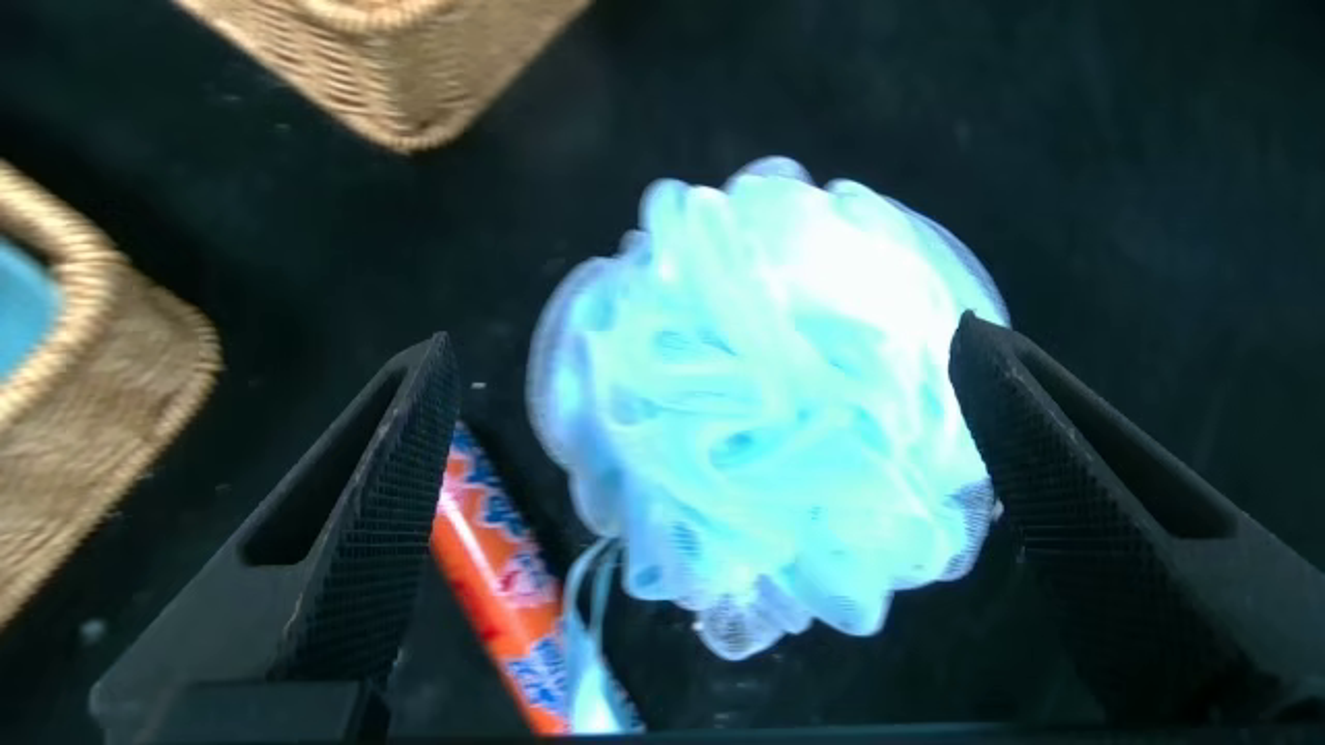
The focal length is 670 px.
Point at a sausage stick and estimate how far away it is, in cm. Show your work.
Position in the image: (497, 601)
Edges: (463, 608), (545, 560)
Span in pixels = √((545 - 463)² + (608 - 560)²) = 95 px
Real span ≈ 2.9 cm
Depth = focal length × real span / span in pixels = 670 × 2.9 / 95 = 20.5 cm
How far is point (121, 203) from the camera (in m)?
0.247
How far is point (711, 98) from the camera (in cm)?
29.5
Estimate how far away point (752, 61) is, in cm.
30.5
